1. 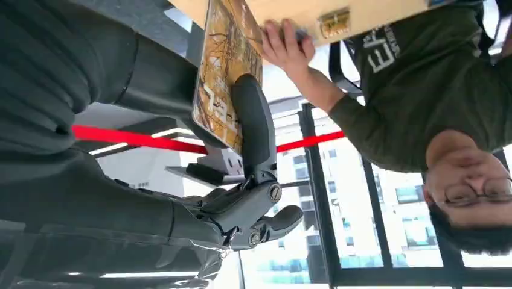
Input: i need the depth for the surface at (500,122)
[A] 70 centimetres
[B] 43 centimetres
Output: [A]
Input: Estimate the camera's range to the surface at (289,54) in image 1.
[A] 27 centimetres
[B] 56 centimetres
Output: [B]
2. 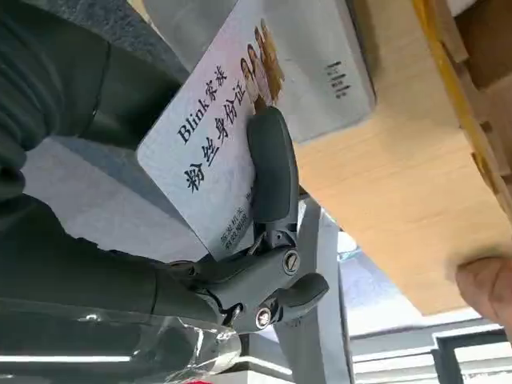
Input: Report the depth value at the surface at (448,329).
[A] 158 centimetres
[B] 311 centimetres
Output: [B]
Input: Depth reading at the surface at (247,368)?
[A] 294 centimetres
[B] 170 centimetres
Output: [A]
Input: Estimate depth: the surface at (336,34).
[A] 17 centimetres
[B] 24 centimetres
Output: [A]
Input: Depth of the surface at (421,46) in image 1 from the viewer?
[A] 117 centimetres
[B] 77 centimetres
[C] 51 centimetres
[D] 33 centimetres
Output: [B]
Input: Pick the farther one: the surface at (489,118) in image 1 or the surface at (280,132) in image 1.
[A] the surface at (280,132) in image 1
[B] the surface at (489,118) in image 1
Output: [A]
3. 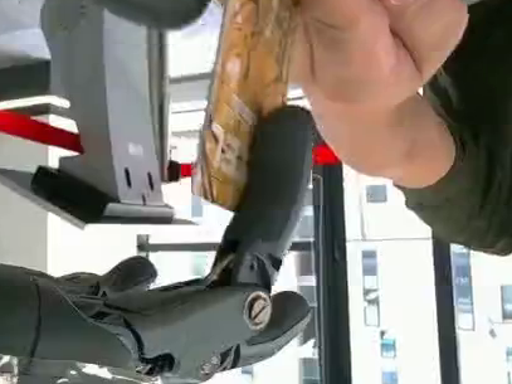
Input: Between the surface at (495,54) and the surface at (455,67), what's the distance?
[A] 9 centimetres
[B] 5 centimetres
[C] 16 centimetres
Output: [B]
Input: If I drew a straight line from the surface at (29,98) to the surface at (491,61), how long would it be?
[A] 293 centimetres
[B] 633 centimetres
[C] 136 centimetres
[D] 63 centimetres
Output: [A]
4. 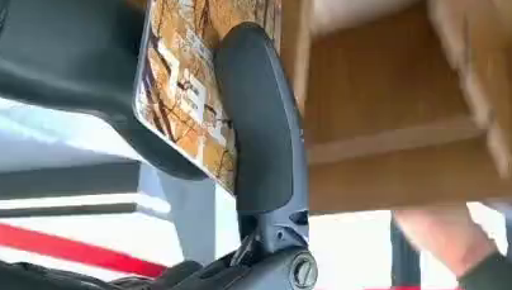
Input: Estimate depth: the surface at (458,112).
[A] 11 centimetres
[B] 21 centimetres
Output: [B]
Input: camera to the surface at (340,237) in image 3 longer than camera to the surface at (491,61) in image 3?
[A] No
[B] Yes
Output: [B]
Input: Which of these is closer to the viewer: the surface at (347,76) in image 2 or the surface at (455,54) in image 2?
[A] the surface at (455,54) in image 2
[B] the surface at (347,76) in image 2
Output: [A]
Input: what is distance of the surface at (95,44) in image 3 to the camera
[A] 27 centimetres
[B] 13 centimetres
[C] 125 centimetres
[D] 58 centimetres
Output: [C]
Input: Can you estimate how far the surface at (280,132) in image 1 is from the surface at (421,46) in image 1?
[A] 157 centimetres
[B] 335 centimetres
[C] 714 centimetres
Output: [B]
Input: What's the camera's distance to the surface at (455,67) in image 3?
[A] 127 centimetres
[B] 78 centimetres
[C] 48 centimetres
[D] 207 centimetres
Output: [B]
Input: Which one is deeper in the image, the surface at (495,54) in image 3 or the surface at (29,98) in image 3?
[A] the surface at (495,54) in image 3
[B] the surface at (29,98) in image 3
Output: [B]
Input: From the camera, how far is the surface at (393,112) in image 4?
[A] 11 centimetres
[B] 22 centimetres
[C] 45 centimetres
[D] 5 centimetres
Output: [B]
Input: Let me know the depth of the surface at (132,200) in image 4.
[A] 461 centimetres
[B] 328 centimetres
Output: [B]
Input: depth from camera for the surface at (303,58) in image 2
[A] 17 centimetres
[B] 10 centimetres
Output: [A]
